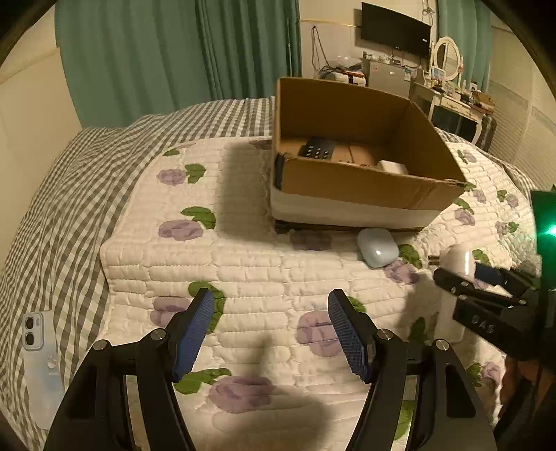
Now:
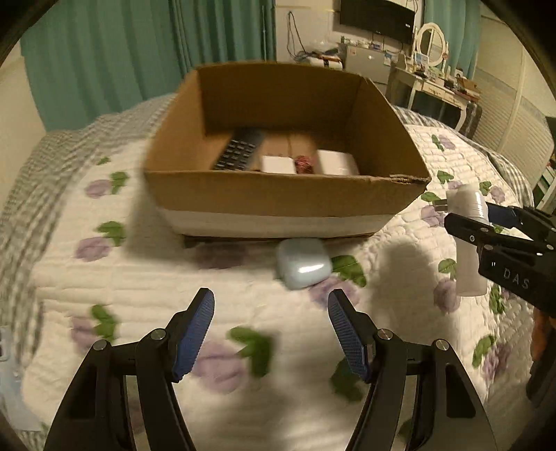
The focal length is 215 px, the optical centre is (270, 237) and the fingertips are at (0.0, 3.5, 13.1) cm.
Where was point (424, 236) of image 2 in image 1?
[458, 232]
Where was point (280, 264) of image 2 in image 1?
[362, 248]
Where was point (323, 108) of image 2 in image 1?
[376, 124]
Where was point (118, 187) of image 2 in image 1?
[195, 177]
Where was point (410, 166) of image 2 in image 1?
[450, 174]
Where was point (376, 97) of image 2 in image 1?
[421, 117]
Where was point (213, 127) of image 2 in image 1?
[286, 134]
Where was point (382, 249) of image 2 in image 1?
[431, 240]
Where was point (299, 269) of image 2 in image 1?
[377, 251]
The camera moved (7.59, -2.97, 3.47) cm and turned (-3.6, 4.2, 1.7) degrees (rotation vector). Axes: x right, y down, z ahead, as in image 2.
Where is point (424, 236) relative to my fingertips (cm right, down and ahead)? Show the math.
In image 1: (458, 232)
Lens distortion: too large to triangulate
Depth by eye ≈ 20.7 cm
Right of the camera ≈ 18.3 cm
Down from the camera ≈ -0.1 cm
Offset = (right, down, depth) - fingertips = (18.3, -0.1, 20.7) - (0.0, 3.5, 13.1) = (18.3, -3.6, 7.6) cm
Between the fingers? no
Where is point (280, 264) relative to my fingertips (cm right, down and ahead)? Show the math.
In image 1: (362, 248)
Lens distortion: too large to triangulate
Depth by eye ≈ 19.1 cm
Right of the camera = (x - centre x) · depth / focal length = (280 - 270) · 19.1 / 215 = 0.9 cm
Down from the camera = (y - centre y) · depth / focal length = (264 - 237) · 19.1 / 215 = 2.4 cm
Offset = (right, down, depth) - fingertips = (0.9, 2.4, 19.1) - (0.0, 3.5, 13.1) = (0.9, -1.1, 6.0) cm
Between the fingers? no
